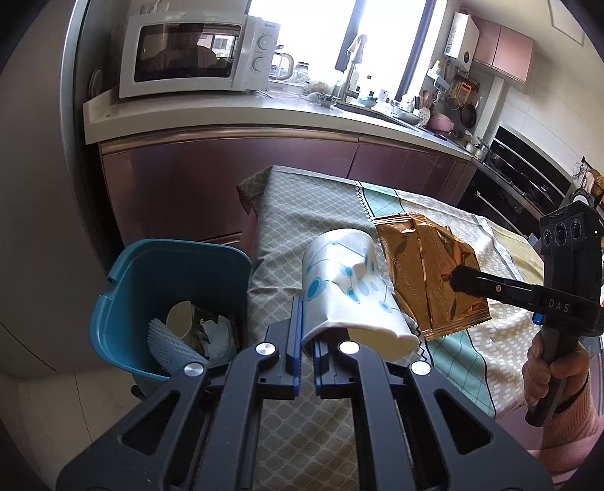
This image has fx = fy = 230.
<question>Straight-line distance, pixel <358, 163> to the blue trash bin at pixel <151, 287>?
Options: 0.393 metres | 0.718 metres | 0.215 metres</question>
<answer>0.718 metres</answer>
<question>Now determine: the wrapper at pixel <427, 276> or pixel <347, 334>, which is farther from the camera?
Options: the wrapper at pixel <427, 276> | pixel <347, 334></question>
<answer>the wrapper at pixel <427, 276></answer>
<question>Find out if pixel <358, 163> is farther than 2 metres from the camera
Options: Yes | No</question>
<answer>No</answer>
<question>Estimate depth: the crushed white paper cup at pixel <351, 287>.
Options: 0.074 metres | 0.118 metres | 0.189 metres | 0.302 metres</question>
<answer>0.118 metres</answer>
<question>The counter at pixel <227, 117> is how far from the camera?
Options: 0.432 metres | 0.662 metres</question>
<answer>0.432 metres</answer>
<question>What's the 3D distance the wrapper at pixel <427, 276> to pixel <226, 332>?
Options: 0.261 metres | 0.087 metres | 0.126 metres | 0.181 metres</question>
<answer>0.261 metres</answer>
<question>is the blue trash bin at pixel <151, 287> closer than 0.1 metres to the camera
Options: Yes | No</question>
<answer>No</answer>
<question>Say whether pixel <184, 130> sits closer to the lens than pixel <226, 332> does.
Options: No | Yes</question>
<answer>No</answer>
